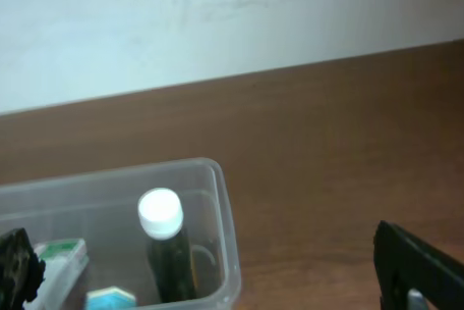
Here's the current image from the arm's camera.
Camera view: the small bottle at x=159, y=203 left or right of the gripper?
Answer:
left
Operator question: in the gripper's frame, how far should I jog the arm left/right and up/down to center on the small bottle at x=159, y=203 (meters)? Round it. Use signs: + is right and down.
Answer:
[-0.02, 0.07]
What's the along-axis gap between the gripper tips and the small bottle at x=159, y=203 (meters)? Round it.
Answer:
0.12
